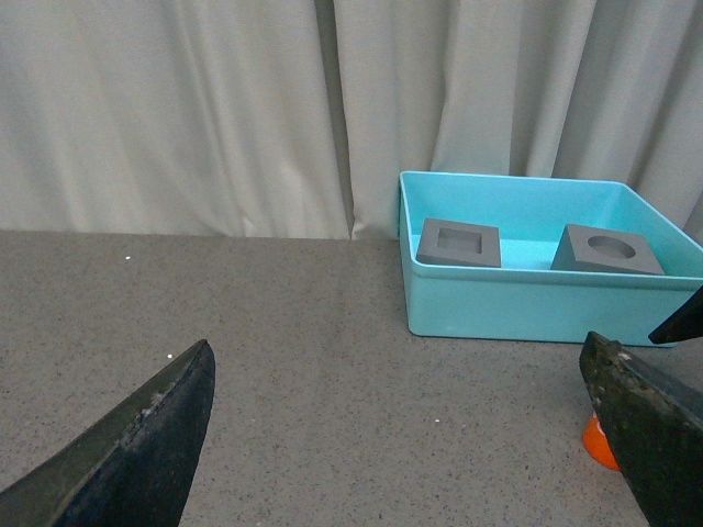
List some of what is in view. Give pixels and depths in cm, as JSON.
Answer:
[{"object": "pale curtain", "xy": [165, 110], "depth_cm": 55.9}]

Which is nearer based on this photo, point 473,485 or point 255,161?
point 473,485

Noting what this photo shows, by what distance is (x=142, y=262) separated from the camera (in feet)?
1.97

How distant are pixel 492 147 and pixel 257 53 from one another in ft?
1.07

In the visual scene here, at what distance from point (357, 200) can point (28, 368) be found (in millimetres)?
423

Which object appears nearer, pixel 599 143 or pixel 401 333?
pixel 401 333

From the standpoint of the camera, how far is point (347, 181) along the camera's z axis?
2.042 feet

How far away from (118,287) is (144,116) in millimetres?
220

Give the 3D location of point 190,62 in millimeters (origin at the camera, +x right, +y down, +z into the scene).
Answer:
(-197, -257, 536)

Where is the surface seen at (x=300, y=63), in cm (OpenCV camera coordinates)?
(-6.0, -24.8, 52.1)

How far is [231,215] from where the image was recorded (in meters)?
0.65

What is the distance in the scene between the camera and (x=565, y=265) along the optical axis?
0.52m

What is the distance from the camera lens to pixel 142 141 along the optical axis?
1.893 ft

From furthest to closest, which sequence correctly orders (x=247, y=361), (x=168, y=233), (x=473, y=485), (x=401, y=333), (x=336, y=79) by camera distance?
1. (x=168, y=233)
2. (x=336, y=79)
3. (x=401, y=333)
4. (x=247, y=361)
5. (x=473, y=485)

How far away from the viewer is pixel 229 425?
0.39 meters

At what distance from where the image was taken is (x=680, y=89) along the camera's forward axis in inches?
22.49

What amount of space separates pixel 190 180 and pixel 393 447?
17.71 inches

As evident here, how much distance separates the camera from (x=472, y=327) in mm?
475
